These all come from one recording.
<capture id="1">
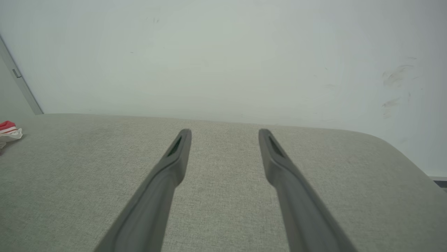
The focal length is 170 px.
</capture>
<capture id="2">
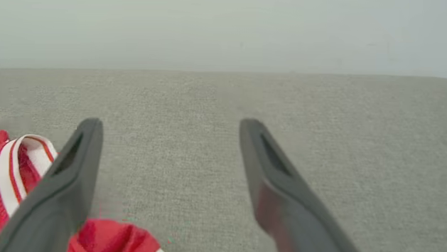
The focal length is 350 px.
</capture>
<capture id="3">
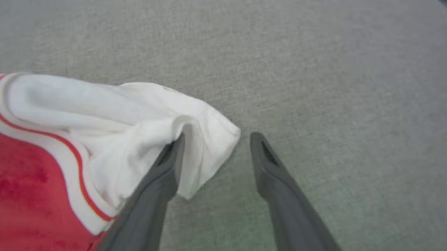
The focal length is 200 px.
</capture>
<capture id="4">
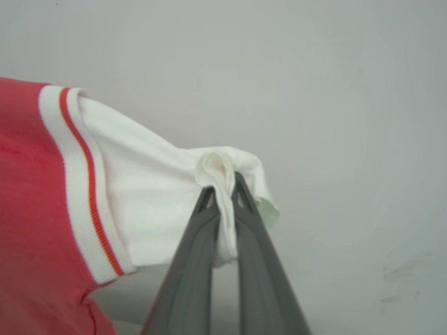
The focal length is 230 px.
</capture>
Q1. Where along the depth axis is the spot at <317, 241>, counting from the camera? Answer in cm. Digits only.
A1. 33.3

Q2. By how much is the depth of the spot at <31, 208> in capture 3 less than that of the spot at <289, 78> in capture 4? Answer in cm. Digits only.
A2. 16.2

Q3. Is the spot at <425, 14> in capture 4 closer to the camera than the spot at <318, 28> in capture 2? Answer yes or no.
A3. Yes.

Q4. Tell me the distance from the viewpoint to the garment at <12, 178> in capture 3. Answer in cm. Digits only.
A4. 10.4

